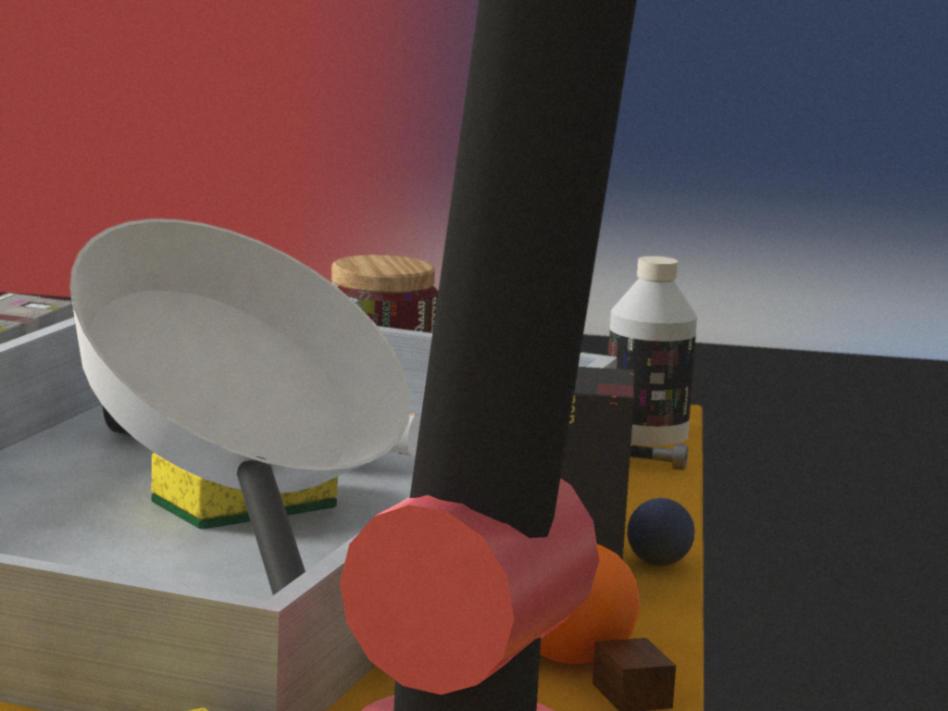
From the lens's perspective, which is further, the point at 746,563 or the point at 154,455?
the point at 746,563

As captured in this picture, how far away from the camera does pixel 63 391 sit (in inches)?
62.59

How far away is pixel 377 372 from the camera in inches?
57.30

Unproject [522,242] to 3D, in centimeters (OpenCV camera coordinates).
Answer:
(2.1, -4.8, 90.3)

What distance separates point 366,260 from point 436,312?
76.6cm

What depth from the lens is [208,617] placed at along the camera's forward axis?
1039 millimetres

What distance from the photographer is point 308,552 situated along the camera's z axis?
1.33 m

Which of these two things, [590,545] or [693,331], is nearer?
[590,545]

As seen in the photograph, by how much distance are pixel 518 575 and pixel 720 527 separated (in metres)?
3.38

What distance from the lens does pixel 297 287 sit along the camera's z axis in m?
1.49

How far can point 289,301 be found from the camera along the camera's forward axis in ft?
4.88

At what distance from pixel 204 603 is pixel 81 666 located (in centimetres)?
8.1

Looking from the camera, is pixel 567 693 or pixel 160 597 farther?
pixel 567 693

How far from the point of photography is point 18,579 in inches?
42.21

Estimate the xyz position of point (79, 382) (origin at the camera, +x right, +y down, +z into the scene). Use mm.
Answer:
(-298, 21, 1611)

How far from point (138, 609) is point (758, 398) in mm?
4334

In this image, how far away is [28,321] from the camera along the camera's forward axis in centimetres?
159.8
